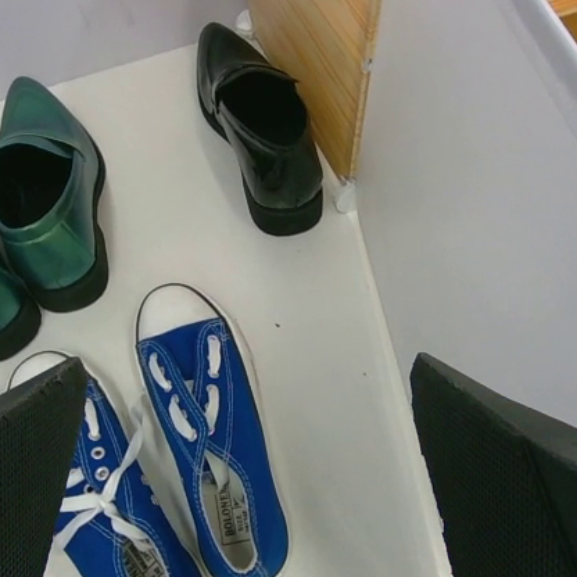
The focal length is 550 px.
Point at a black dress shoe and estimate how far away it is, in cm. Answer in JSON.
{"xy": [250, 101], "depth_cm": 52.8}
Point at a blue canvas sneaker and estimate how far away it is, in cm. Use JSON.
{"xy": [114, 533], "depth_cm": 36.5}
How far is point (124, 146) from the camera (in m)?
0.616
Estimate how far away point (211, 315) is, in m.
0.457
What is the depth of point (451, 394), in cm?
11.7
